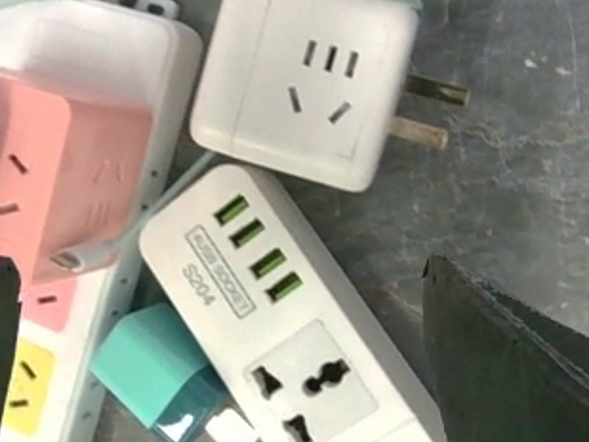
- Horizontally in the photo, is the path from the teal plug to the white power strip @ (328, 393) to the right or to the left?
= right
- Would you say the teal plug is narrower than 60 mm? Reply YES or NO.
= YES
